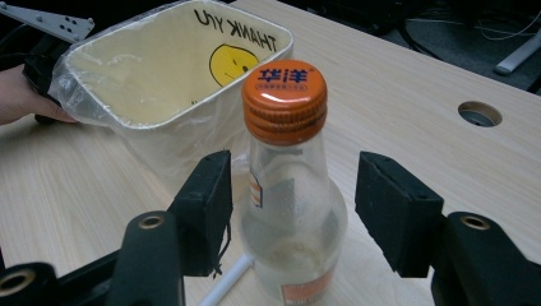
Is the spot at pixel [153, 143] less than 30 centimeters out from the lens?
Yes.
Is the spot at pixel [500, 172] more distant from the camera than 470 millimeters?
No.
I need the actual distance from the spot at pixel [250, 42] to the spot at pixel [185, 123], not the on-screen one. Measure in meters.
Approx. 0.141 meters.
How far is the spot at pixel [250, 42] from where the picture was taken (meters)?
Approx. 0.282 meters.
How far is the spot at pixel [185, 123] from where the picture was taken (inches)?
Approx. 7.1 inches.
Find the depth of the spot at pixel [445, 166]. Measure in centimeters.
Approx. 30.6 centimeters.
